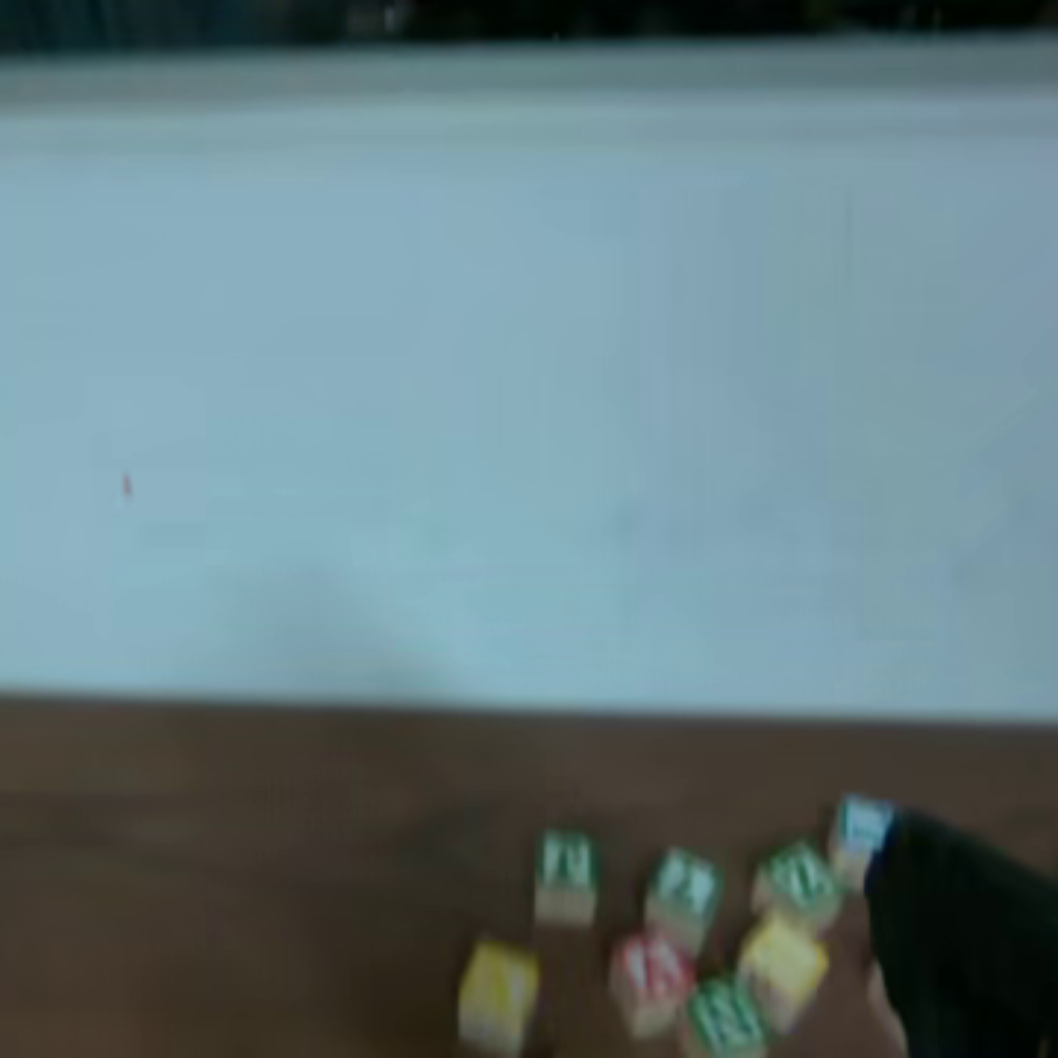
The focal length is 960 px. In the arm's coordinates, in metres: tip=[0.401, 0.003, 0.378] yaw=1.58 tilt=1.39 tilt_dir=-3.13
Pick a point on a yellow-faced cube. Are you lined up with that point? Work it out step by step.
Yellow-faced cube: pixel (501, 971)
Going straight down, the gripper lands: below the image
Gap right in the image ≈ 0.042 m
Gap up in the image ≈ 0.180 m
Image right, in the arm's axes = (cos(yaw), sin(yaw)) = (cos(1.58), sin(1.58)) = (-0.009, 1.000)
Image up, in the arm's axes = (-sin(yaw), cos(yaw)) = (-1.000, -0.009)
Move = gap right × image right + gap up × image up = 0.042 × (-0.009, 1.000) + 0.180 × (-1.000, -0.009) = (-0.180, 0.040) m
Target = tip + move = (0.401, 0.003) + (-0.180, 0.040) = (0.221, 0.043) m
Distance to move = √((-0.180)² + 0.040²) = 0.184 m
Lined up (within 0.02 m)? 0.184 ≥ 0.02, so no
